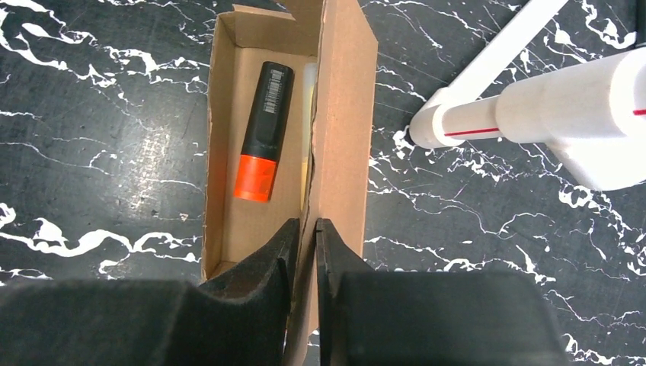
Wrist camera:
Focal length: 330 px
Operator: Does the orange-capped black marker near 270,108 surpass 0.05m in width?
Robot: No
Operator: Let me check the distance from the barcode label near 276,74 to the orange-capped black marker near 270,108.
Robot: About 0.026m
Operator: What's the span of the orange-capped black marker near 270,108 along its longest direction?
Robot: About 0.104m
